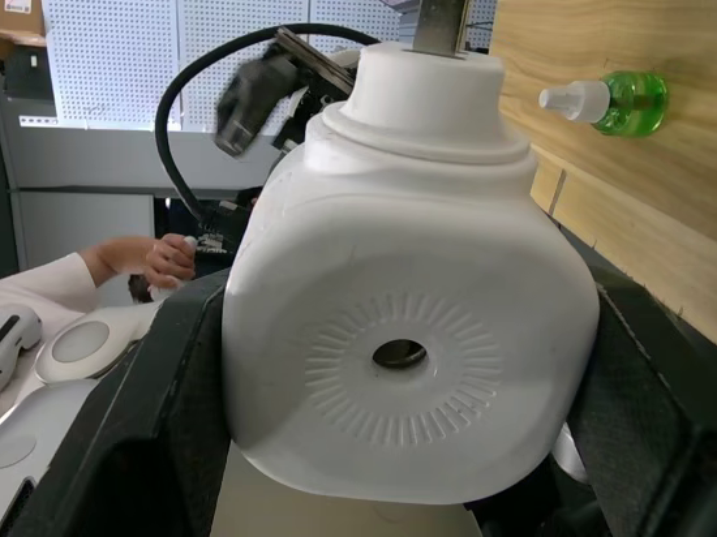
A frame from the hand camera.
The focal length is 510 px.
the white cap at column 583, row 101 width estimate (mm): 26
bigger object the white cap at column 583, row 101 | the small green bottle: small green bottle
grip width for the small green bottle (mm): 38
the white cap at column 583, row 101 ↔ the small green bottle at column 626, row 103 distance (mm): 29
